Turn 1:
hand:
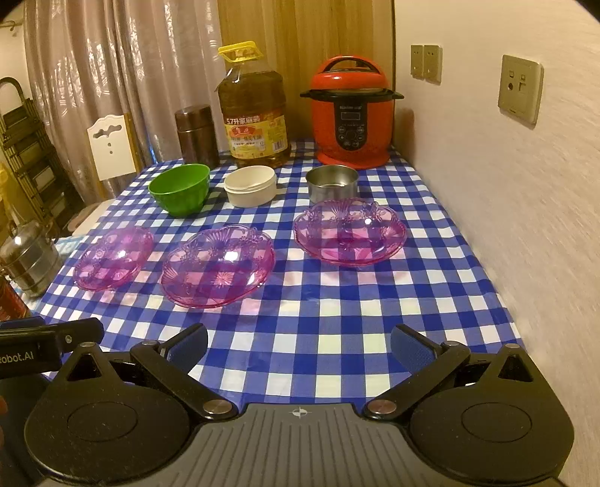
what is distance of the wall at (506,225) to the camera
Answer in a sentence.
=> The photo places the wall at (506,225) at a depth of 33.5 cm.
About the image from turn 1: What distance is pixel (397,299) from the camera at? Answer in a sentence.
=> The photo places pixel (397,299) at a depth of 37.5 cm.
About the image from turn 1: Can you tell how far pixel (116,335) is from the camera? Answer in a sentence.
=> The depth at pixel (116,335) is 35.4 cm.
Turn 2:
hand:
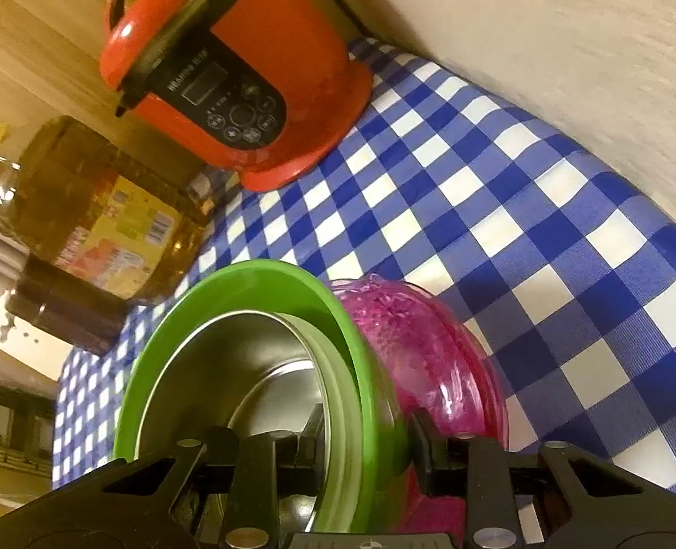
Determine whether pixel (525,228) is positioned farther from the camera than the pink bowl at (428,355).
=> Yes
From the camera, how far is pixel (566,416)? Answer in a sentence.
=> Pixel (566,416) has a depth from the camera of 17.9 cm.
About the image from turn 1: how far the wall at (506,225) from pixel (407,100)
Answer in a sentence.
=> In the real scene, the wall at (506,225) and pixel (407,100) are separated by 51.0 cm, point to point.
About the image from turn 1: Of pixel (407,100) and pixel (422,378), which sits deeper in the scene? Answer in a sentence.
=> Seen from the camera, of pixel (407,100) and pixel (422,378) the further one is pixel (407,100).
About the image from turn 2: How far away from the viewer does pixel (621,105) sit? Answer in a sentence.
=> Along the camera's viewing axis, pixel (621,105) is 17.1 cm out.
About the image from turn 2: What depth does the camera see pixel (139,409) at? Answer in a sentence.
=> The distance between the camera and pixel (139,409) comes out to 16.8 cm.
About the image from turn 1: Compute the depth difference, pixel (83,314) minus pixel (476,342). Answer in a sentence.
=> Pixel (83,314) sits deeper in the scene than pixel (476,342), by 8.1 cm.
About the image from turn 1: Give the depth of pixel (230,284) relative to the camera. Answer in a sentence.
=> Pixel (230,284) appears at a camera distance of 42.4 cm.
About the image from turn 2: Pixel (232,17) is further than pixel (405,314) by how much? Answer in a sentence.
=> The additional distance from the camera to pixel (232,17), beyond pixel (405,314), is 10.8 cm.
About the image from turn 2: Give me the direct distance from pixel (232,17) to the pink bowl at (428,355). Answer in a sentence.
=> Pixel (232,17) and the pink bowl at (428,355) sit about 31.8 cm from each other.
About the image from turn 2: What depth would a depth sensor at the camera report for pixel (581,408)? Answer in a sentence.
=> The range from the camera to pixel (581,408) is 17.6 cm.
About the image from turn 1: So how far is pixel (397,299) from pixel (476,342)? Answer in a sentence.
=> Going straight from pixel (397,299) to pixel (476,342) covers 13.0 cm.
